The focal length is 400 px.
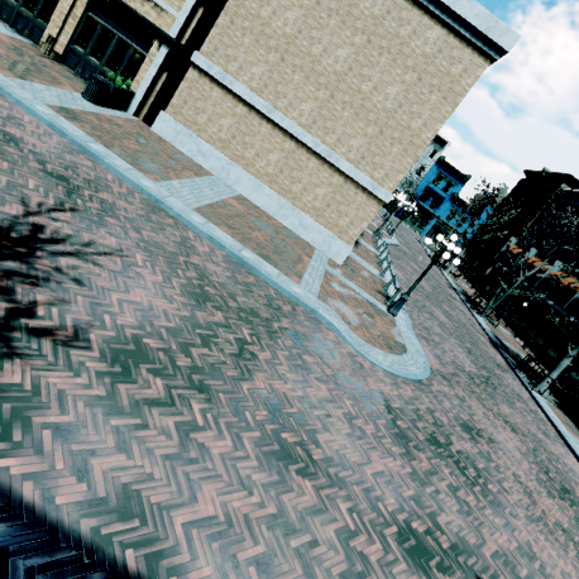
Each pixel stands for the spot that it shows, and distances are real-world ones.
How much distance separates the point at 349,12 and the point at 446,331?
14.1 m

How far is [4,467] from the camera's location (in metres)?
4.02

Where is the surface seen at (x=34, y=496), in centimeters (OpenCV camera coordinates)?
(-222, 179, 398)

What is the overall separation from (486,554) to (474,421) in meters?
5.04

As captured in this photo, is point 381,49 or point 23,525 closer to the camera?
point 23,525

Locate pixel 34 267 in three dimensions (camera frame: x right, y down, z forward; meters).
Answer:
(-3.71, -0.37, 6.22)

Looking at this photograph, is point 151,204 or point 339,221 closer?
point 151,204

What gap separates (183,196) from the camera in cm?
1192

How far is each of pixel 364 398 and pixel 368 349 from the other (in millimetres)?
2424

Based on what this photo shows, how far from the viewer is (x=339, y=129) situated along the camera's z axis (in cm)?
1484

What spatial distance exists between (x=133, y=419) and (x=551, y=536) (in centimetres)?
922

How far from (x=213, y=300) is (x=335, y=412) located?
10.7 ft

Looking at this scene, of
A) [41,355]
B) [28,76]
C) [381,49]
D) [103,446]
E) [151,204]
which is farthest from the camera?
[381,49]

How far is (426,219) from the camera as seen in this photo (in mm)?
60143

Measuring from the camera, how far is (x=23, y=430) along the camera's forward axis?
4.35 metres

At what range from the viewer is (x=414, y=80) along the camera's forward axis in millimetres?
13833

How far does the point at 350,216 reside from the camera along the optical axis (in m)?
15.8

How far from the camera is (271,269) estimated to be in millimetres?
11352

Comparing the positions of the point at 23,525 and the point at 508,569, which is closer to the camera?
the point at 23,525

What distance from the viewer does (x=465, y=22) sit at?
42.2 ft

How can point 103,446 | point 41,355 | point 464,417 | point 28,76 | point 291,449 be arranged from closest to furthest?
point 103,446 → point 41,355 → point 291,449 → point 464,417 → point 28,76

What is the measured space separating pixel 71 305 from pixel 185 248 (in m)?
3.81

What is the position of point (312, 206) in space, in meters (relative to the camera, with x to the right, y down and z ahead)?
(0.98, -3.38, 15.95)
